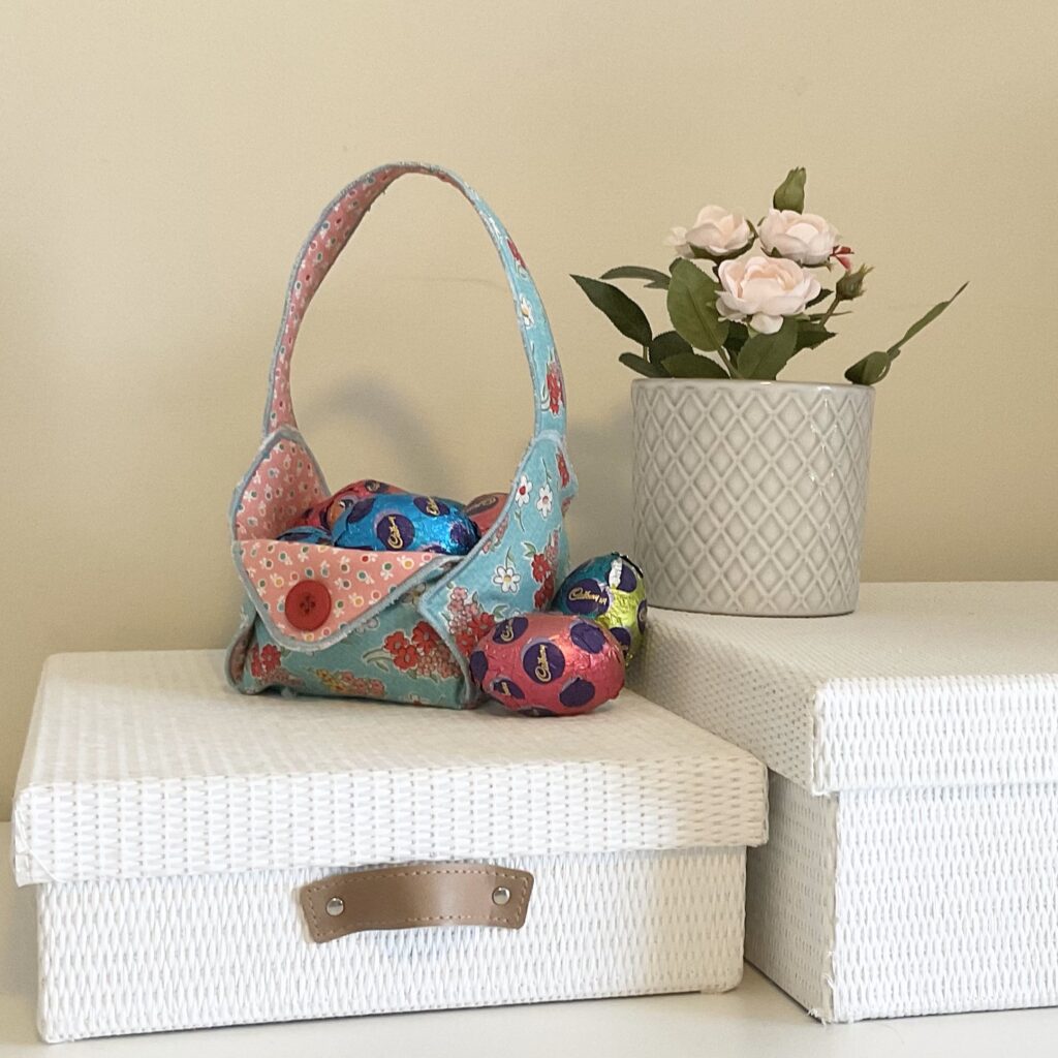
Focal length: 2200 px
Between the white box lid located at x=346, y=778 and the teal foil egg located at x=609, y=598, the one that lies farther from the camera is the teal foil egg.
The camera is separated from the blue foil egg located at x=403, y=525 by eight hundred four millimetres.
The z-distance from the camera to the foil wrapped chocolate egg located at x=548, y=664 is seven hundred eighty-five millimetres.
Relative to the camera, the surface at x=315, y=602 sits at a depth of eight hundred millimetres.
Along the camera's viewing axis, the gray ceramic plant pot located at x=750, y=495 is eight hundred seventy-five millimetres out.
